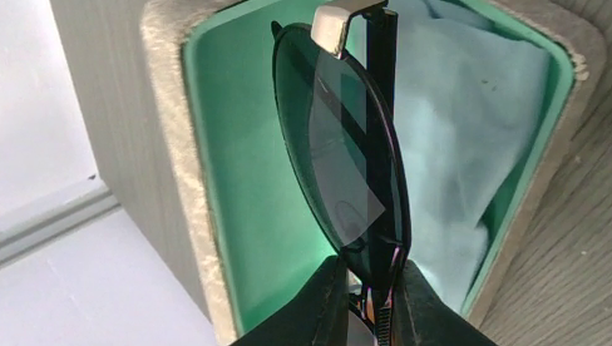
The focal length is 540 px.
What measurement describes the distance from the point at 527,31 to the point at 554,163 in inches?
1.65

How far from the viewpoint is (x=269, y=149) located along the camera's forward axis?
16.1 centimetres

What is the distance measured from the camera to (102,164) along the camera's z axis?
2.300 feet

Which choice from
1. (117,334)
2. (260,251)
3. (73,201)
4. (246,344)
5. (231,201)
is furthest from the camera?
(73,201)

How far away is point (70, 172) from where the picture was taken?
727 mm

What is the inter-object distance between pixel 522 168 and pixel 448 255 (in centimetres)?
5.1

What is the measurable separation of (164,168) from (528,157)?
1.273 ft

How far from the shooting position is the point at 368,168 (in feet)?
0.382

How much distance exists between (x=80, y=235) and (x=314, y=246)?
622 mm

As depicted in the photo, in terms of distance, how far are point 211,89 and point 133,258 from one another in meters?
0.664

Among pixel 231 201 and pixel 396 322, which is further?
pixel 231 201

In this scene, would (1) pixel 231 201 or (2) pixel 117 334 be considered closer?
(1) pixel 231 201

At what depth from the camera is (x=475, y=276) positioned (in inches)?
7.30

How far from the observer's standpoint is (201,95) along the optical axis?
13.0 centimetres

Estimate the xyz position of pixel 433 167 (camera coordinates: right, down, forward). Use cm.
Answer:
(4.1, -0.2, 16.9)

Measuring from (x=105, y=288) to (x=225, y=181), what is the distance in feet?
2.067

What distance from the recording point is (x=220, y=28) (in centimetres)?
12.4

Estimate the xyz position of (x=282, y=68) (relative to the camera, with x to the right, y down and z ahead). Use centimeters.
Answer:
(-0.5, -2.6, 13.8)

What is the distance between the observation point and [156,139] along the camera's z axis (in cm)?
47.3

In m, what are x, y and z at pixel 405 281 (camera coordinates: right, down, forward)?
(0.023, 0.025, 0.120)

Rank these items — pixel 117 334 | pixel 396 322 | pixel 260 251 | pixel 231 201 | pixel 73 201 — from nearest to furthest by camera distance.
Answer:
1. pixel 396 322
2. pixel 231 201
3. pixel 260 251
4. pixel 117 334
5. pixel 73 201

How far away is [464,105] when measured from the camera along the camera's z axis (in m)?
0.151

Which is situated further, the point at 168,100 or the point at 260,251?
the point at 260,251
